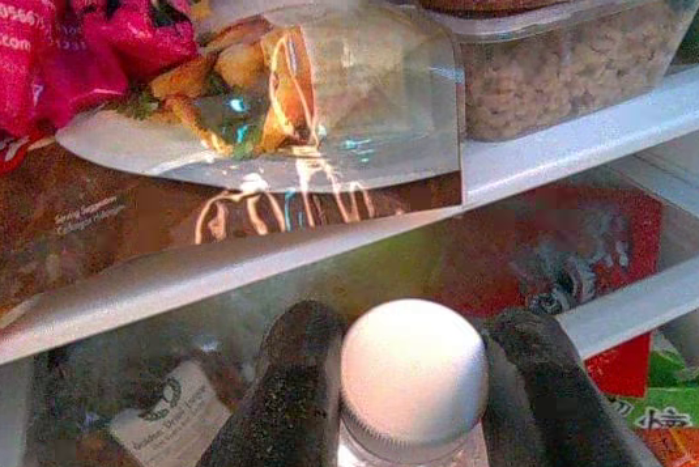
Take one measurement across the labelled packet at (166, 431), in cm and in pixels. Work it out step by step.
True span ~ 4.4 cm
Opposite edges: (134, 459), (215, 392)
Apparent span = sqrt((215 - 134)**2 + (459 - 392)**2) = 105 px
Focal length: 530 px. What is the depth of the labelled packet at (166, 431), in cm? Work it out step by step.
Distance from the camera = focal length * true span / apparent span = 530 * 4.4 / 105 = 22.2 cm
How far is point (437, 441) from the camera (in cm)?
8.6
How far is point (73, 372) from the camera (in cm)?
24.8
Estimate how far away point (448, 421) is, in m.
0.086
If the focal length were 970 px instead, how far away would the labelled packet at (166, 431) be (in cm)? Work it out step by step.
Distance from the camera = focal length * true span / apparent span = 970 * 4.4 / 105 = 40.6 cm
